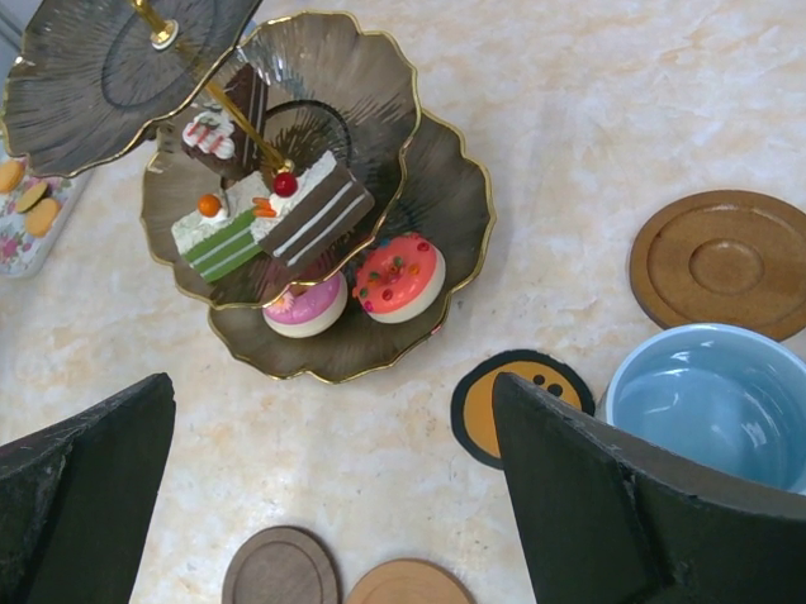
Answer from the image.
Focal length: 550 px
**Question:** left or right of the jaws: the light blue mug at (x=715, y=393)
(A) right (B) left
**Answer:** A

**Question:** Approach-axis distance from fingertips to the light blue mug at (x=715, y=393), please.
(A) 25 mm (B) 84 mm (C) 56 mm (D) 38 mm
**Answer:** B

